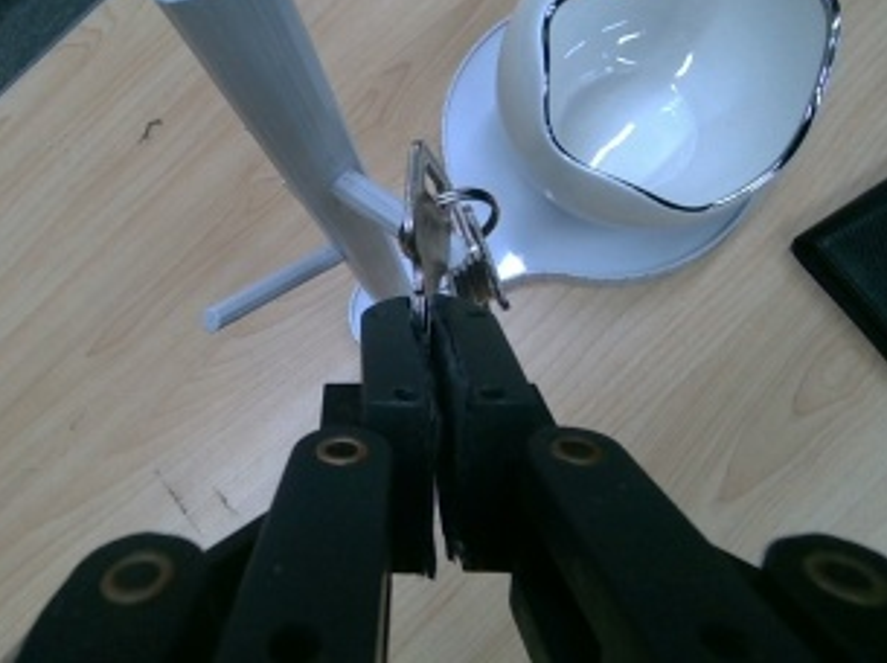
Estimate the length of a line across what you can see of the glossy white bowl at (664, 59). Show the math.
Real size ≈ 13.3 cm
Edges: (498, 95), (821, 95)
Size in the image = 821 - 498 = 323 px
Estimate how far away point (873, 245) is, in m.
0.30
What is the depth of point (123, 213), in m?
0.38
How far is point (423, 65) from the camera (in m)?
0.37
